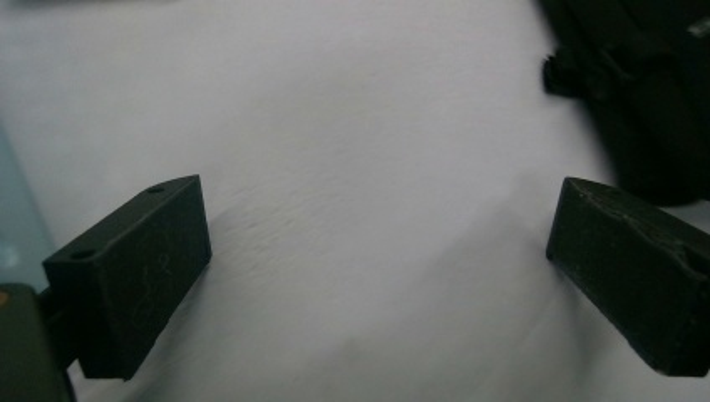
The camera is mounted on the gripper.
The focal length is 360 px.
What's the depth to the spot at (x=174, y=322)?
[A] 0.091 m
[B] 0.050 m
A
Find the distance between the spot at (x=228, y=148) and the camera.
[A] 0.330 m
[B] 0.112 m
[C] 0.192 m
B
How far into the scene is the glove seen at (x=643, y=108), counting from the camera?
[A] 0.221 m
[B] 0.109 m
B
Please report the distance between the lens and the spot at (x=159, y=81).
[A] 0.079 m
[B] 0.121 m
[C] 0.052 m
B
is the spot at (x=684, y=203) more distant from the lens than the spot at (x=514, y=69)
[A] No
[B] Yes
A
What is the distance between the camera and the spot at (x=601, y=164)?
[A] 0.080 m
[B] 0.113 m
B
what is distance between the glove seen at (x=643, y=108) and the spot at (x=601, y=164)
0.020 m
